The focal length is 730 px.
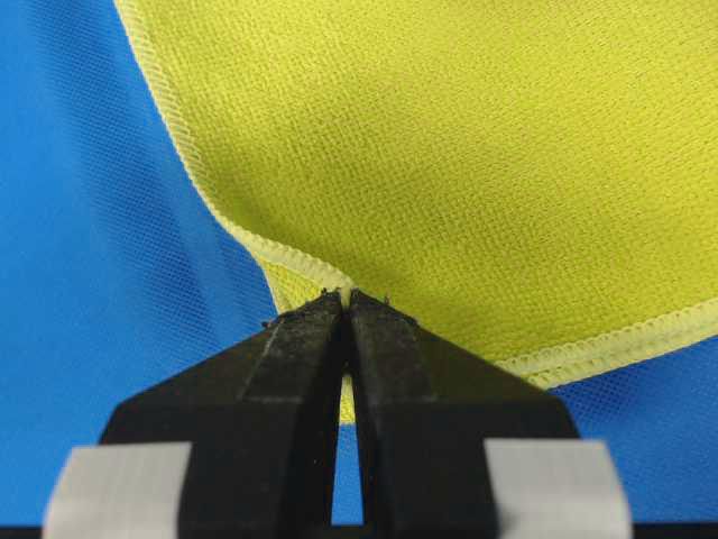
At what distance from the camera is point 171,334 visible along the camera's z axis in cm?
20.2

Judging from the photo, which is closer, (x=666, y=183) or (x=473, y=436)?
(x=473, y=436)

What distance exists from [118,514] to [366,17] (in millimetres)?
149

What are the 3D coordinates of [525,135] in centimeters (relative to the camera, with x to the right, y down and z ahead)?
(4.3, -3.6, 18.2)

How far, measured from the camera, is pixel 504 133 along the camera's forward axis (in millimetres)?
182

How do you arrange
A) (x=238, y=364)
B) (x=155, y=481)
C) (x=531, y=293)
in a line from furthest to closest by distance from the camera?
(x=531, y=293), (x=238, y=364), (x=155, y=481)

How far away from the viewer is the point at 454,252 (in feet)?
0.58

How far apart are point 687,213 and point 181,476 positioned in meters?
0.14

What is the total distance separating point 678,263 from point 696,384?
0.03 meters

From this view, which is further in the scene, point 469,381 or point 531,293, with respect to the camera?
point 531,293

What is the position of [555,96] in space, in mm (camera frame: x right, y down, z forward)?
(51, -46, 184)

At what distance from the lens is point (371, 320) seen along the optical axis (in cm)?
12.6

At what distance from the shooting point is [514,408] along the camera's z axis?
8.4 centimetres

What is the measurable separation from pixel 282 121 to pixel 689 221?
10.2cm

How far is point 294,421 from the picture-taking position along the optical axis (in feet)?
0.28

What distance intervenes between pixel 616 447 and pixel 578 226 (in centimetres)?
5.9

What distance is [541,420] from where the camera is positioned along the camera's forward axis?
0.266ft

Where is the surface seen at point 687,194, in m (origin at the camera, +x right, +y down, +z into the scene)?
(0.081, -0.021, 0.177)

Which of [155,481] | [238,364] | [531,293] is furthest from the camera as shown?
[531,293]

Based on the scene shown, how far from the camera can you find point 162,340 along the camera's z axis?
0.20 metres

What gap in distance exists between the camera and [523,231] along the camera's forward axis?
177 millimetres

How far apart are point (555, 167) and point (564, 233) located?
17 mm
